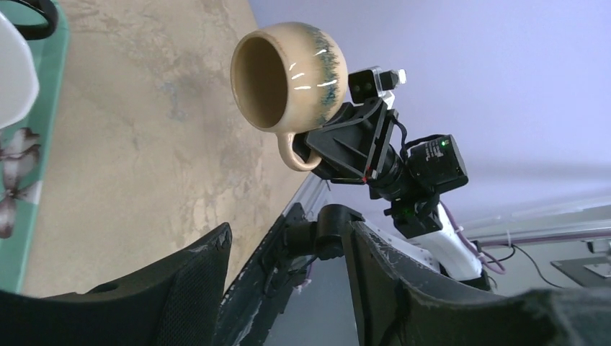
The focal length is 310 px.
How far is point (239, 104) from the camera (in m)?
0.296
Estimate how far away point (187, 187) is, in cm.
41.1
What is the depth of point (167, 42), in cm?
42.7
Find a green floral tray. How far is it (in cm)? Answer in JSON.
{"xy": [26, 136], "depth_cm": 25.3}
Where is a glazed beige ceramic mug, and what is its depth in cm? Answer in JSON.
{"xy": [289, 70], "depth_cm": 24.5}
